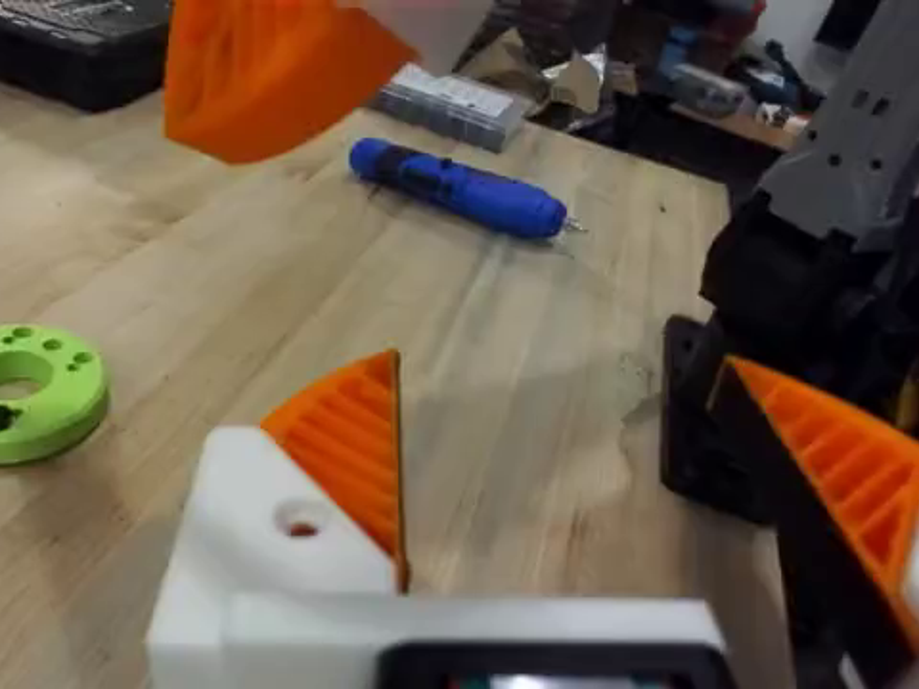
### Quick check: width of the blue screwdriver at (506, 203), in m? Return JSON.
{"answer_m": 0.040}

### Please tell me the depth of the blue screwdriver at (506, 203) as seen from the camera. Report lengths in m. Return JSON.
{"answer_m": 0.613}

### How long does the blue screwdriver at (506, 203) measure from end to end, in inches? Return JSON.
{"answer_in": 9.3}

